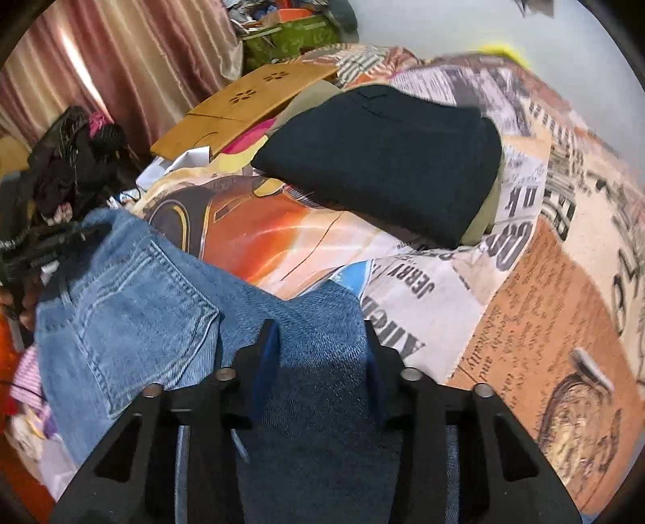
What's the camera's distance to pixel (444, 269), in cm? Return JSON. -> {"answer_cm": 14.2}
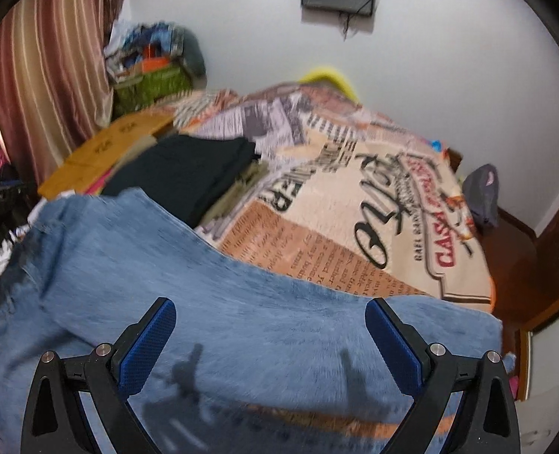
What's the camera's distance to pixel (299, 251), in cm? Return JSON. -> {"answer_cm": 25.8}
